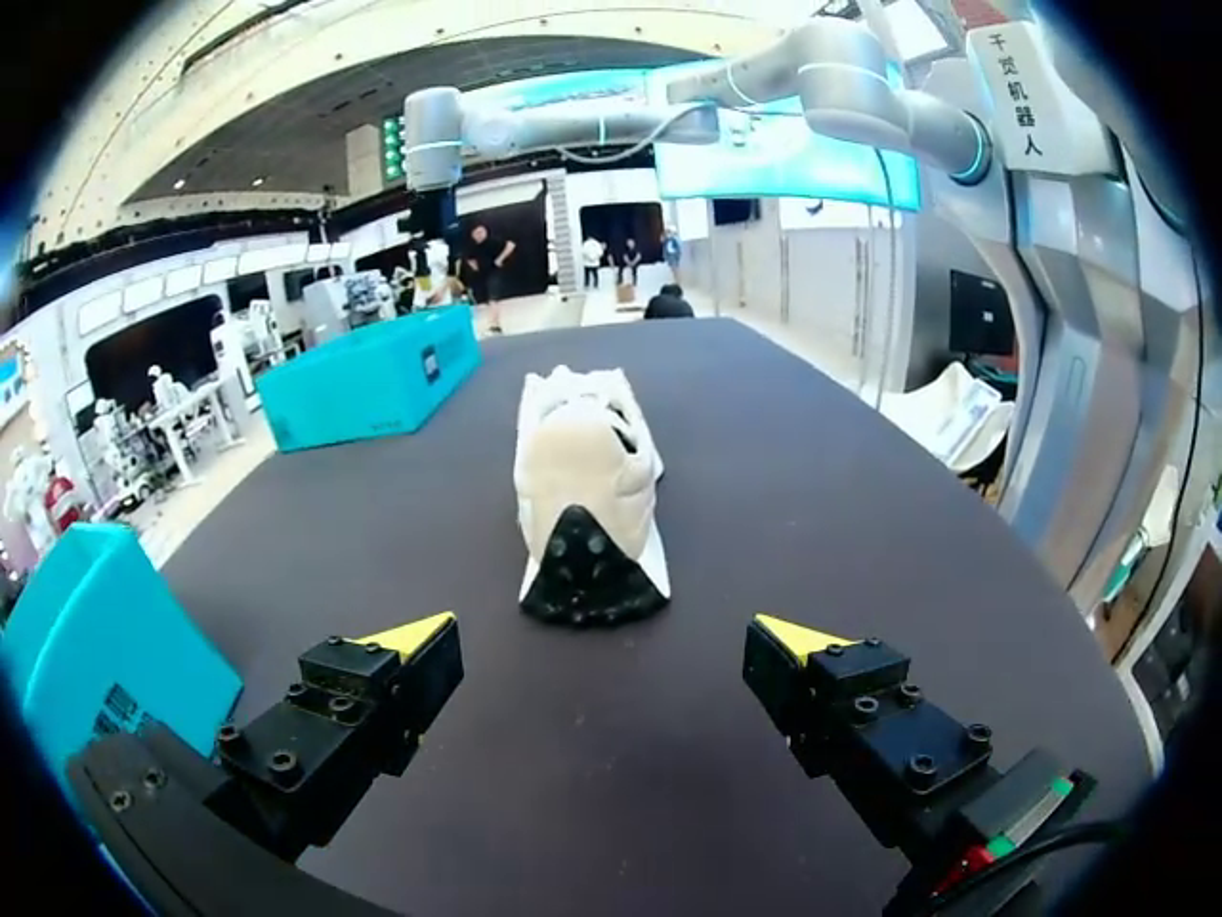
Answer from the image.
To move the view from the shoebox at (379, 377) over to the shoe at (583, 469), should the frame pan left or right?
right

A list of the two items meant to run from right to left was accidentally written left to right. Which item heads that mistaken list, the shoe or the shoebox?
the shoebox

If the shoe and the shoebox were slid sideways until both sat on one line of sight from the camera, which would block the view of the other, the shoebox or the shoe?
the shoe

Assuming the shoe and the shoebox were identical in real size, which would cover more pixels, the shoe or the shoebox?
the shoe

